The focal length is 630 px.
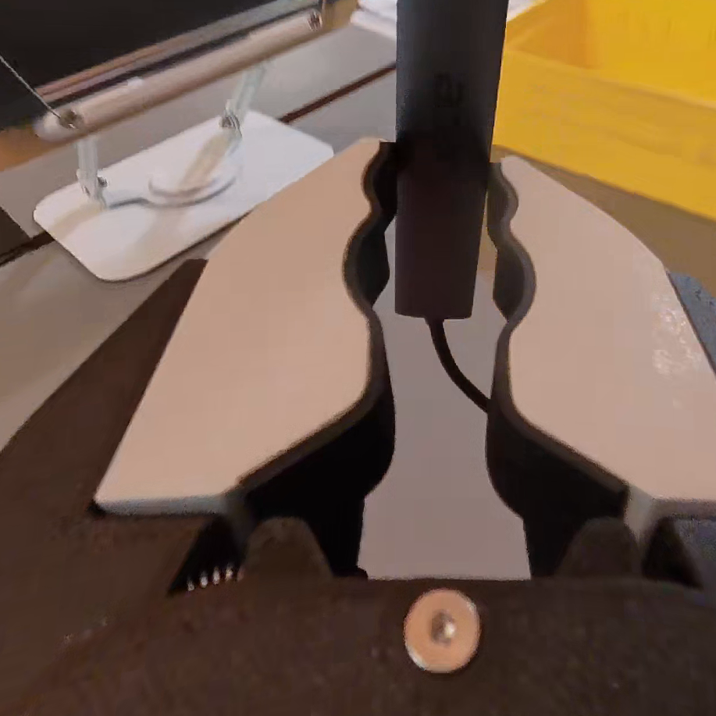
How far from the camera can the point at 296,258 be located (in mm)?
97

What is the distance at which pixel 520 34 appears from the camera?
51.6 cm

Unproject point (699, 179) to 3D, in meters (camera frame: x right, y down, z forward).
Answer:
(0.250, -0.130, 0.412)

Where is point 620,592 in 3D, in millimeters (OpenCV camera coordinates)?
(22, 18, 56)

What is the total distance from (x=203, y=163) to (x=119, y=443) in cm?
54.1

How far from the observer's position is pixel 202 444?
0.076m

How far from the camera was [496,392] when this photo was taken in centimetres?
7.6

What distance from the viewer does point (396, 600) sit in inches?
2.30

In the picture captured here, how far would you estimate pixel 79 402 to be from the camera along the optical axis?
0.271 ft

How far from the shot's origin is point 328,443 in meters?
0.074

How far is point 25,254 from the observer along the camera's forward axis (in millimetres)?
543

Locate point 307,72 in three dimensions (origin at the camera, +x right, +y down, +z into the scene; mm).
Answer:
(-61, -341, 702)

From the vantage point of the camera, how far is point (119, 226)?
54.2 centimetres
